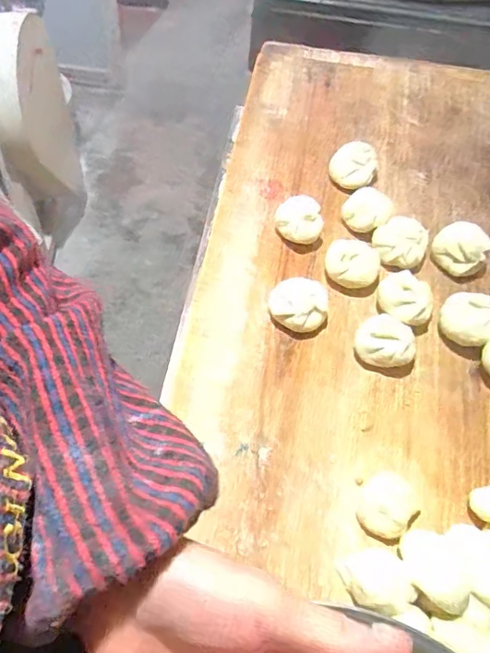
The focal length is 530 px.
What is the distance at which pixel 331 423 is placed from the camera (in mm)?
472

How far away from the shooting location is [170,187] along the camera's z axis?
182.4 centimetres

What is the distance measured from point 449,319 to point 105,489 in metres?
0.39

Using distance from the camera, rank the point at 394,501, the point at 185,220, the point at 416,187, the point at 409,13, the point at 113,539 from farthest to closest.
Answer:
the point at 185,220 → the point at 409,13 → the point at 416,187 → the point at 394,501 → the point at 113,539

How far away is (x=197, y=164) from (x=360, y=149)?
139.2 cm

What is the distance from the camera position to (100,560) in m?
0.19

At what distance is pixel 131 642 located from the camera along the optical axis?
8.19 inches

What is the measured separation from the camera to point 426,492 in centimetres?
44.5

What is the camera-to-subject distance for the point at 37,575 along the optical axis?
189 mm

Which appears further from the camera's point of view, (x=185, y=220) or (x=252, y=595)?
(x=185, y=220)

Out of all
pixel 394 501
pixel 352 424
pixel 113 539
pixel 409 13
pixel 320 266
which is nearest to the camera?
pixel 113 539

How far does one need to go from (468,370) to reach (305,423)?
0.528 feet

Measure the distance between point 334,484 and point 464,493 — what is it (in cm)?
10.5

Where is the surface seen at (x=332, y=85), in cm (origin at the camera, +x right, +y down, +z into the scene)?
(11.4, -32.2, 70.7)

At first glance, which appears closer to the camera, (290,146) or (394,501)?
(394,501)

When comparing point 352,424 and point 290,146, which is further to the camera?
point 290,146

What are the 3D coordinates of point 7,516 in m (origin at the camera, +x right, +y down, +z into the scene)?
(-0.083, 0.067, 0.180)

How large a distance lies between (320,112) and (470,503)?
1.589 ft

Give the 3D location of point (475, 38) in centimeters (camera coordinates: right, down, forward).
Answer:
(46.6, -59.0, 110.9)

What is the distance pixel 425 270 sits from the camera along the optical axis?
0.57m

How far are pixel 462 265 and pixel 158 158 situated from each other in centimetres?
156.5

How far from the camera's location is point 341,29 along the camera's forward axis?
3.862ft

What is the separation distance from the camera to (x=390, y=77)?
71.8 cm
